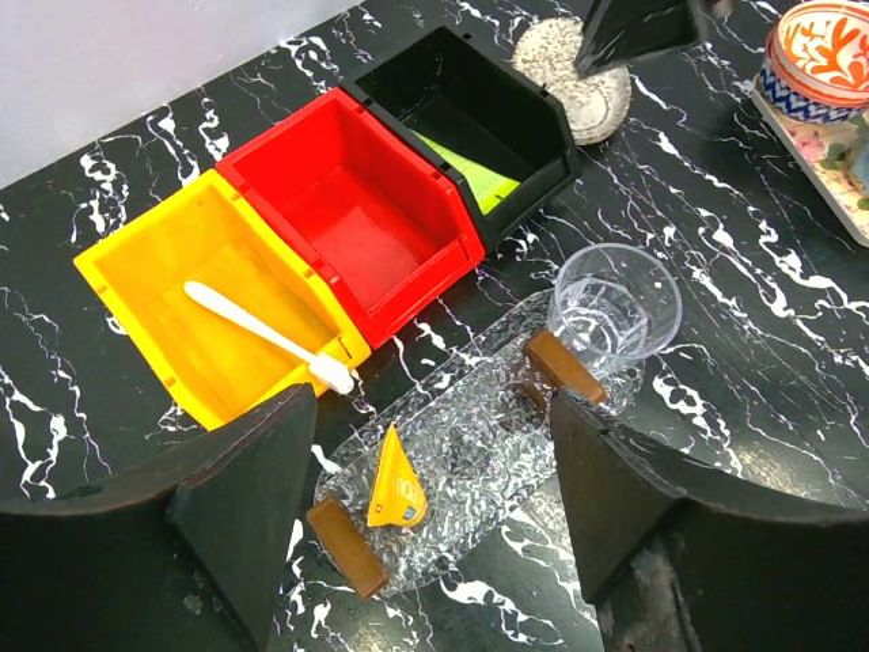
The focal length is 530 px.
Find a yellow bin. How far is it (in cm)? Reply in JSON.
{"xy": [204, 237], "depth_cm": 43.6}
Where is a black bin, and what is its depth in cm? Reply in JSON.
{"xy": [436, 87], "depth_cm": 51.8}
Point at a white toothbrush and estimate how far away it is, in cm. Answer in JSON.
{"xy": [323, 366], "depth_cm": 36.4}
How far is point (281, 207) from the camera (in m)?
0.48
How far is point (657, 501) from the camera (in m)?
0.08
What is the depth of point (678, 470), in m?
0.09
